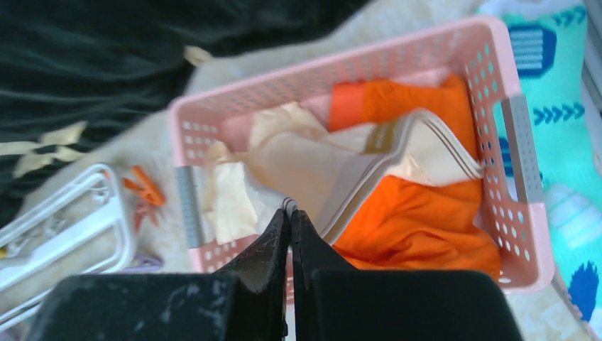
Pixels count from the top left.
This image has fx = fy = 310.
Along the camera's viewing axis, pixel (492, 256) is 10.0 inches out.
From the look of it, pixel (357, 252) is 12.0 inches from the camera.
Along the camera's viewing axis, pixel (157, 210) is 15.8 inches out.
The camera sees pixel (318, 15) at a depth of 12.6 inches.
